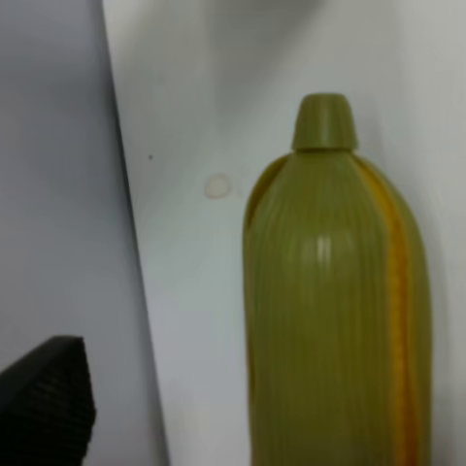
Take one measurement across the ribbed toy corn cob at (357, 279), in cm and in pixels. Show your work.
Physical size ≈ 4.7 cm
Edge pixels: (244, 279), (428, 279)
Size in the image = 428 - 244 = 184 px
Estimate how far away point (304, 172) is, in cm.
14.4
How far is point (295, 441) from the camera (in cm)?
13.9
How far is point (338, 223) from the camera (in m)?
0.135
